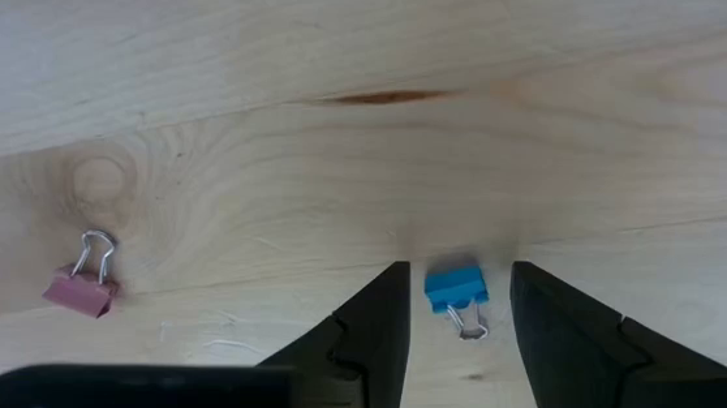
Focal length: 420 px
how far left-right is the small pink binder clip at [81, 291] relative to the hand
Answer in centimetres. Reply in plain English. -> Relative to the jaws, the side-to-side position of the small pink binder clip at [81, 291] is 10.3 cm to the left.
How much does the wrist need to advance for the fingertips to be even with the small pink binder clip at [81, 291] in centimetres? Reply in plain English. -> To be level with the small pink binder clip at [81, 291], the gripper must still advance 0.6 cm.
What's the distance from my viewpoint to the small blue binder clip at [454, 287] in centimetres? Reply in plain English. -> Measured from the camera, the small blue binder clip at [454, 287] is 11.2 cm away.
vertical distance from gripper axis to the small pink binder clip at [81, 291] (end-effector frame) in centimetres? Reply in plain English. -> In the wrist view, the vertical jog that puts the tool tip in line with the small pink binder clip at [81, 291] is 0.8 cm down.
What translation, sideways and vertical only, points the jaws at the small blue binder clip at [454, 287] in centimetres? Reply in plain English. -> Aiming the tool tip at the small blue binder clip at [454, 287] without moving forward requires 0.2 cm to the right and 0.4 cm down.
